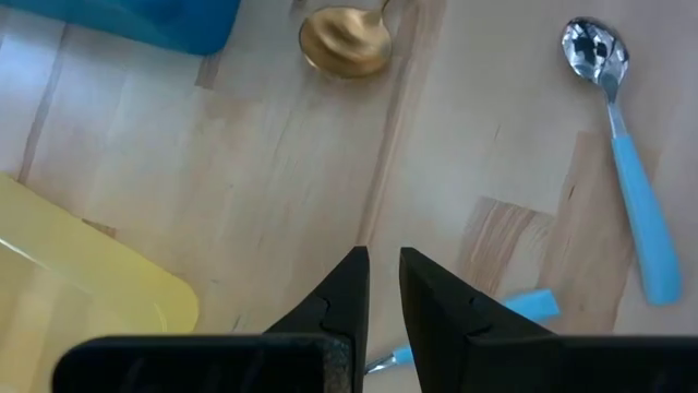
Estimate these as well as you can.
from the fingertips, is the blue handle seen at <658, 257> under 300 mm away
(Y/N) Y
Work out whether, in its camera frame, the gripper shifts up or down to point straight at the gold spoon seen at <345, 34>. up
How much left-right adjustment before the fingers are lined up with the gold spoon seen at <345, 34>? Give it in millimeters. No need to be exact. left by 14
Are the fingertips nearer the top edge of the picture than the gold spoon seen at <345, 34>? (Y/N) N
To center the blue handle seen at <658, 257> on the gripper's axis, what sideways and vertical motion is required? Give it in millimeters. right by 144, down by 32
